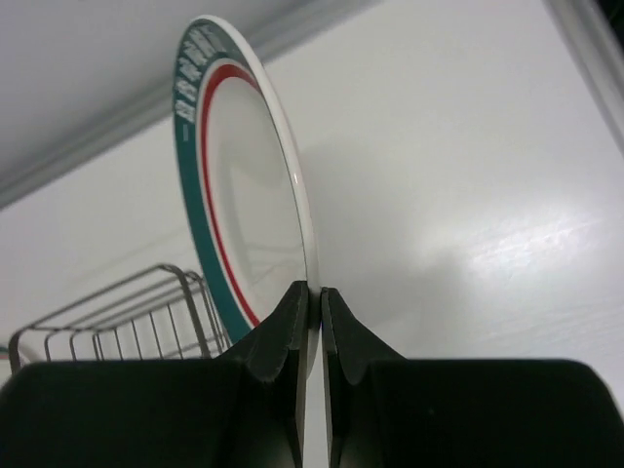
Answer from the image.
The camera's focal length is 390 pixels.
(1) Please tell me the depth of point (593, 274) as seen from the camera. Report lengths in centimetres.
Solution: about 35.8 cm
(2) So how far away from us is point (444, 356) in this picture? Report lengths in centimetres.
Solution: about 39.2 cm
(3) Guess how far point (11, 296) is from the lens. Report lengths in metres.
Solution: about 0.591 m
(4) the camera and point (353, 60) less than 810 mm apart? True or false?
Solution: true
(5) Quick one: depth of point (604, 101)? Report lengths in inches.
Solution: about 14.6 in
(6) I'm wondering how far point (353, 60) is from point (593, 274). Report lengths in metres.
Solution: about 0.341 m
